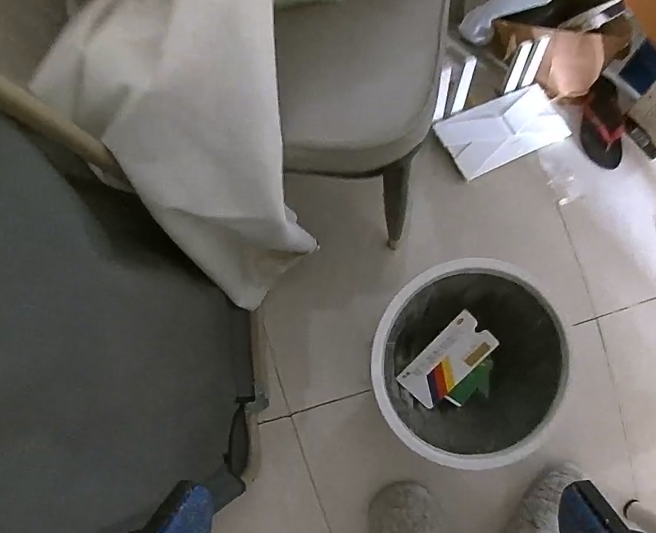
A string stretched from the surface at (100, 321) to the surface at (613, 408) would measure 32.2 inches.
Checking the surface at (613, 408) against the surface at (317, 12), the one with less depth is the surface at (317, 12).
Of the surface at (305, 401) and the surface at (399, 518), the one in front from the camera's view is the surface at (399, 518).
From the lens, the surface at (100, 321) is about 14.6 inches away.
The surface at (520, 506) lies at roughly 24.8 inches from the camera.
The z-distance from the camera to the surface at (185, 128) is 13.5 inches.
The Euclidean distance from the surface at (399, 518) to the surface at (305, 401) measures 10.1 inches.
